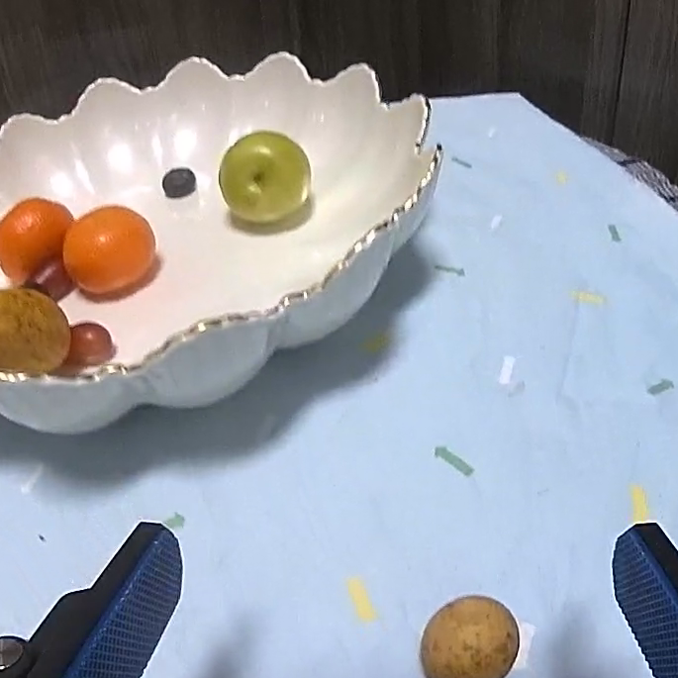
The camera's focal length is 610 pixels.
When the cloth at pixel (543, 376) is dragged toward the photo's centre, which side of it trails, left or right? right
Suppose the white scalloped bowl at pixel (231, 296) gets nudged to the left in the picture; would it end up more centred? no
